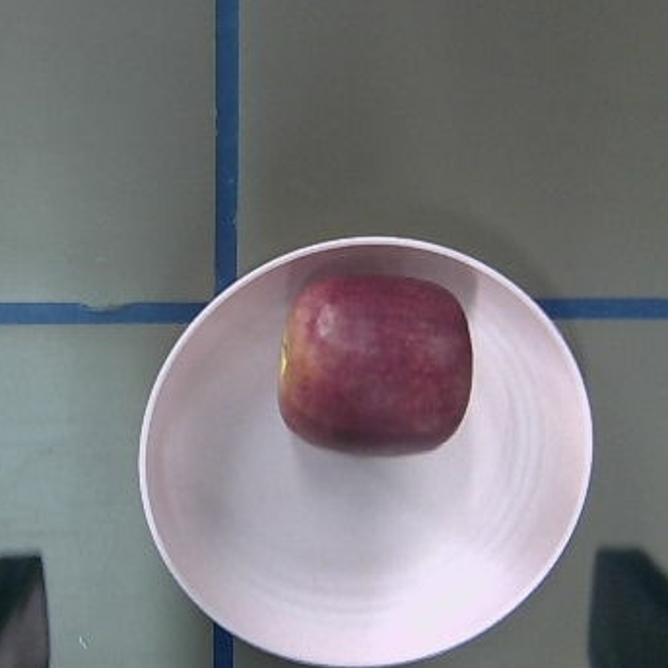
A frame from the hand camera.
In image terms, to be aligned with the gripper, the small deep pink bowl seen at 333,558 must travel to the left.
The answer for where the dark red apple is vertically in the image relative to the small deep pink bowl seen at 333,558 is up.
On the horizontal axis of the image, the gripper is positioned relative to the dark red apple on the left.
